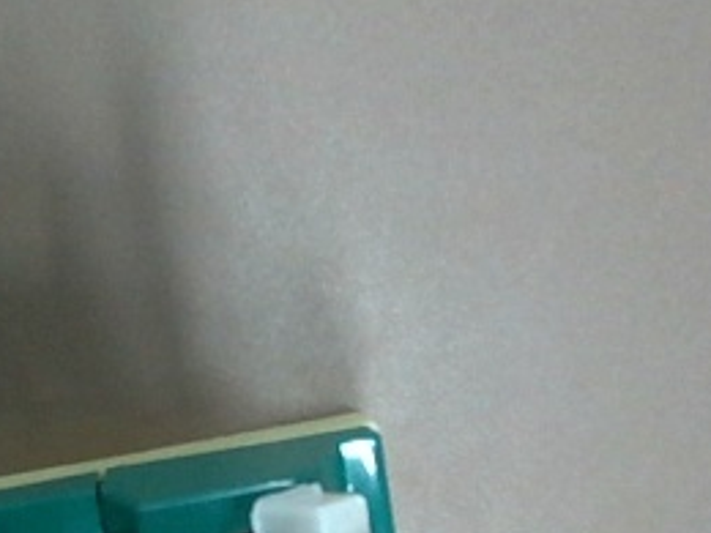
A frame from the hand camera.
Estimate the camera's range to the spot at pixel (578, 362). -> 22.8 centimetres
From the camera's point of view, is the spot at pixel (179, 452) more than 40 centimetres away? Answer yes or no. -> no
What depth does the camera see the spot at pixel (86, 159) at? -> 21.0 centimetres
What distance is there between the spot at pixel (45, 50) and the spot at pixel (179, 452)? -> 8.4 centimetres
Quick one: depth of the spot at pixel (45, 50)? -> 20.9 centimetres
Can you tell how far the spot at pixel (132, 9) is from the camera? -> 21.2 centimetres
